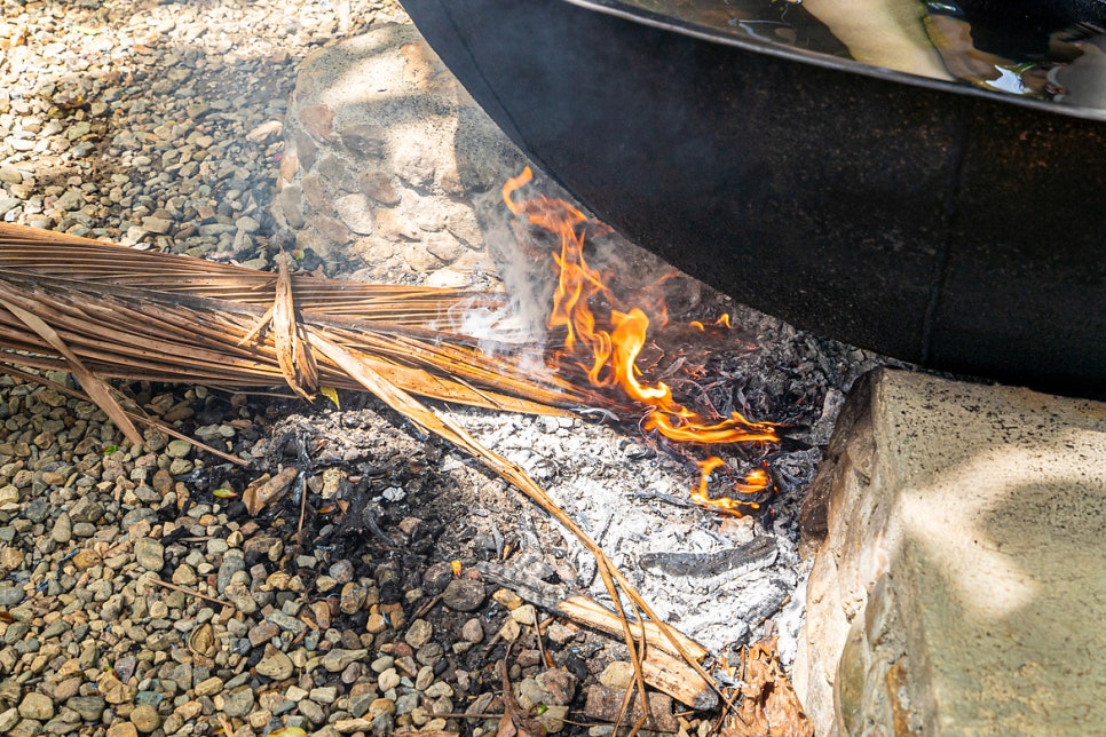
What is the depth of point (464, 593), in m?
2.18
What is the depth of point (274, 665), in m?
2.06
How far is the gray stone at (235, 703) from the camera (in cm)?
199.0
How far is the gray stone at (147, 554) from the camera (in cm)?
224.2
